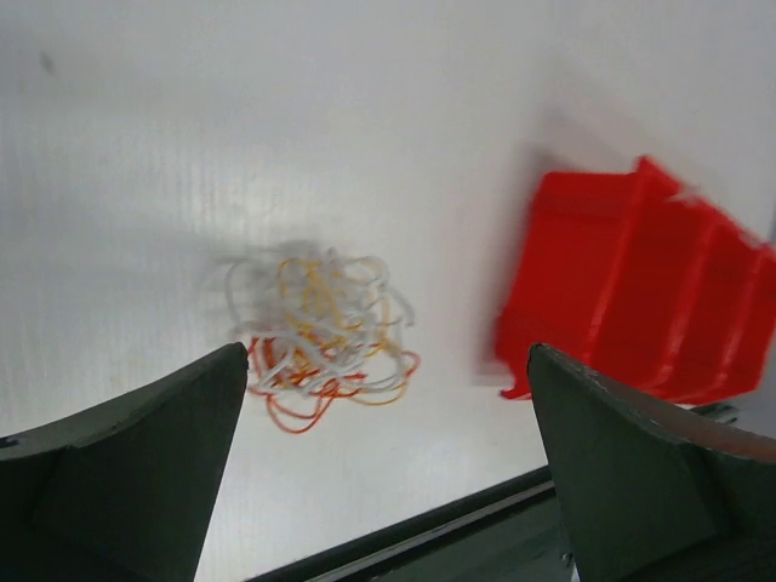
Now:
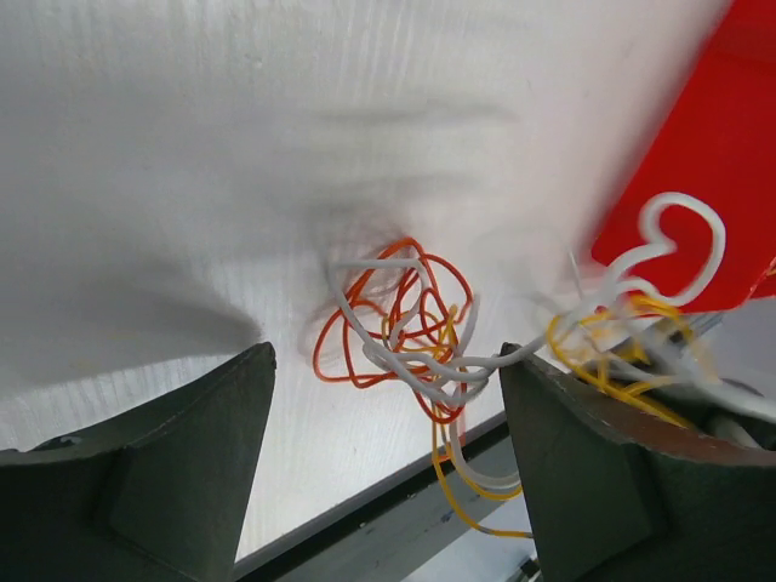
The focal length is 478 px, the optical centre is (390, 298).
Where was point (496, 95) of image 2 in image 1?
[363, 240]
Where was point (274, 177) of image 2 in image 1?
[226, 282]
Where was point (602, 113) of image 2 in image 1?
[455, 250]
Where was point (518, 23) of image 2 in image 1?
[366, 203]
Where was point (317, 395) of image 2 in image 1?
[265, 436]
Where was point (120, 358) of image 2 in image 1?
[138, 378]
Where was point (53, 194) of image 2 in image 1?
[119, 284]
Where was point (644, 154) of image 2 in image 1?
[512, 278]
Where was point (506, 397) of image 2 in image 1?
on the gripper
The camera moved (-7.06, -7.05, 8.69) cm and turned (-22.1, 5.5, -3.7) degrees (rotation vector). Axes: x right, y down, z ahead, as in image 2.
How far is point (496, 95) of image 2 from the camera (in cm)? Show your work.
Same point in image 1: (363, 240)
Lens distortion: small
With the camera's turn undone = (363, 240) rotated by (22.1, -5.5, 3.7) degrees = (320, 27)
Shift in x = 320 − 496 = -176 px
Pixels from centre = 320 − 390 = -70 px
Depth = (focal length × move right − pixels from centre × move ahead) / shift = (478 × (-7.06) − (-70) × 8.69) / (-176) = (-3374.68 − (-608.3)) / (-176) = -2766.38 / (-176) = 15.7 cm
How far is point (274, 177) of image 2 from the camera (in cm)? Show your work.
Same point in image 1: (226, 282)
Lens distortion: small
With the camera's turn undone = (226, 282) rotated by (22.1, -5.5, 3.7) degrees = (161, 66)
Shift in x = 161 − 274 = -113 px
Pixels from centre = 161 − 390 = -229 px
Depth = (focal length × move right − pixels from centre × move ahead) / shift = (478 × (-7.06) − (-229) × 8.69) / (-113) = (-3374.68 − (-1990.01)) / (-113) = -1384.67 / (-113) = 12.3 cm
